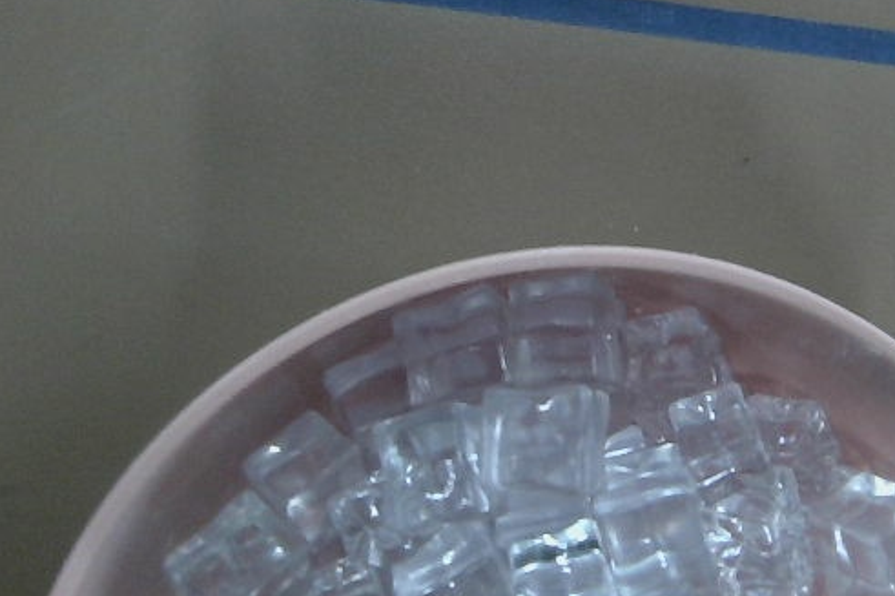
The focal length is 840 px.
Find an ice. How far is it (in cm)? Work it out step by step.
Location: (447, 338)
Opposite edges: (404, 361), (503, 336)
Span in the image = sqrt((503 - 404)**2 + (361 - 336)**2) = 102 px
Real span ~ 2.4 cm
Distance = focal length * real span / span in the image = 840 * 2.4 / 102 = 19.8 cm
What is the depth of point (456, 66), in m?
0.24
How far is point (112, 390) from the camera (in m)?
0.24
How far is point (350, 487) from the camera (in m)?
0.20
